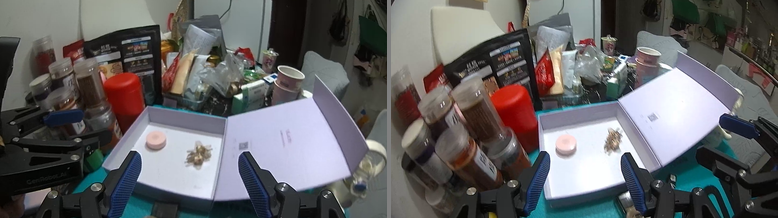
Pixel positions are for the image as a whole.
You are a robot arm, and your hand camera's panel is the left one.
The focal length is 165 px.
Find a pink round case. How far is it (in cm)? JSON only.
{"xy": [155, 139], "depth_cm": 39.6}
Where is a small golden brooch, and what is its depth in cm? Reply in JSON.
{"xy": [198, 153], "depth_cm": 35.6}
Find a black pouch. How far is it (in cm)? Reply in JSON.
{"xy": [131, 54], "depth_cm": 44.6}
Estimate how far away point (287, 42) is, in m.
3.026
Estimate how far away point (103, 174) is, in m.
0.326
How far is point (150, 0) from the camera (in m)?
0.659
